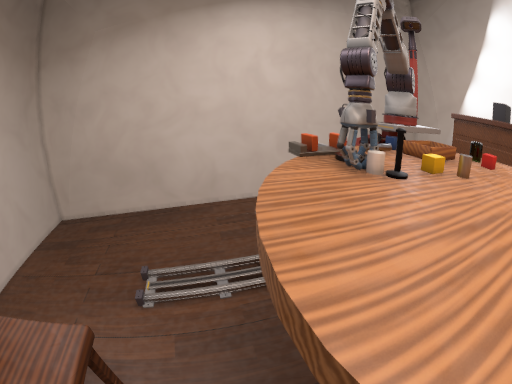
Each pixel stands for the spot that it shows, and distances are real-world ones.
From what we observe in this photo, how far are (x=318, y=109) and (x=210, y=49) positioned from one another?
1255 millimetres

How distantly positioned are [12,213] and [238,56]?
7.965 ft

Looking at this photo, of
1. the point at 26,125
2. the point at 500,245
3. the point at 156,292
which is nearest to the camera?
the point at 500,245

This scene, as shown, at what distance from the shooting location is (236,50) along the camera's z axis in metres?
1.954

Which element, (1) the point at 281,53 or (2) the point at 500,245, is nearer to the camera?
(2) the point at 500,245

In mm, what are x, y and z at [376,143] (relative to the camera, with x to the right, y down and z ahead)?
(296, -119, 525)

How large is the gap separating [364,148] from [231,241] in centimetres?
128.0

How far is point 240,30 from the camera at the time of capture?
6.208 feet

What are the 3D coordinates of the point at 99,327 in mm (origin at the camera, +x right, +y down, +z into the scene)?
(-771, 668, 859)

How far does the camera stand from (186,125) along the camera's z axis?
2.074 metres

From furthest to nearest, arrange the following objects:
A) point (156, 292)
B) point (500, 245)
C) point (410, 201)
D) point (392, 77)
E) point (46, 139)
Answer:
point (46, 139) → point (156, 292) → point (392, 77) → point (410, 201) → point (500, 245)

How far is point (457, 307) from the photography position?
0.133 metres

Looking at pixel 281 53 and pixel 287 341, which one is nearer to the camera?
pixel 287 341

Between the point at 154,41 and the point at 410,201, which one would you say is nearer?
the point at 410,201

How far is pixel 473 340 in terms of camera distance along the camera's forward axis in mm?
98

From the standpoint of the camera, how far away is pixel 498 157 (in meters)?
1.236

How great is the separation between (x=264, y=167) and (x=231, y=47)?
4.072ft

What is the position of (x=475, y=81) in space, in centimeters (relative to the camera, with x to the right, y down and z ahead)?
(252.2, -127.0, 168.1)

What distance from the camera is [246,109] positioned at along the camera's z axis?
2171 millimetres

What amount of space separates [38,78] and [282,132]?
2.640 metres

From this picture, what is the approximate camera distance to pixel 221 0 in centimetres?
173.6

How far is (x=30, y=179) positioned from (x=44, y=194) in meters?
0.265

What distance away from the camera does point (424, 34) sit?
2155 mm
